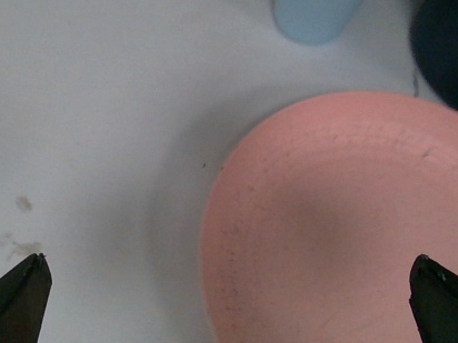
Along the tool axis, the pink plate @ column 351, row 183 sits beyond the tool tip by 17.5 cm.
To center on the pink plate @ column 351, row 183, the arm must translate right.
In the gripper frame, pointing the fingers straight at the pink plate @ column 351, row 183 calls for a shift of 10.8 cm right and 9.1 cm down.
